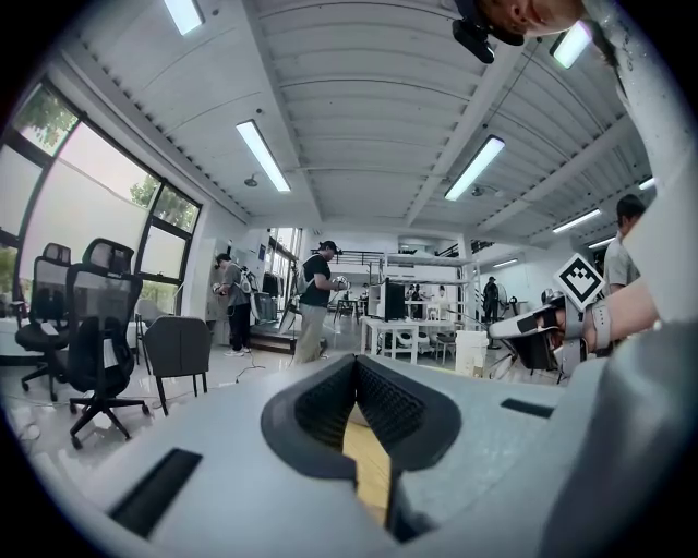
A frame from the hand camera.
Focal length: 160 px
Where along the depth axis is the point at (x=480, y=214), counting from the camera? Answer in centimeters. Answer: Its depth is about 284.6 centimeters.
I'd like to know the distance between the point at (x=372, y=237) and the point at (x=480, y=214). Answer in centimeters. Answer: Somewhere around 290.0 centimeters.
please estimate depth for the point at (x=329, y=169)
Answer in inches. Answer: Looks like 85.3 inches.
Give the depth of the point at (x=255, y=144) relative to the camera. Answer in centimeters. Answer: Maybe 129.8 centimeters.
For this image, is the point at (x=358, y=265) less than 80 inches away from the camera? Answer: no
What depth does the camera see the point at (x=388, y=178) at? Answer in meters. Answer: Looks like 2.289 meters.
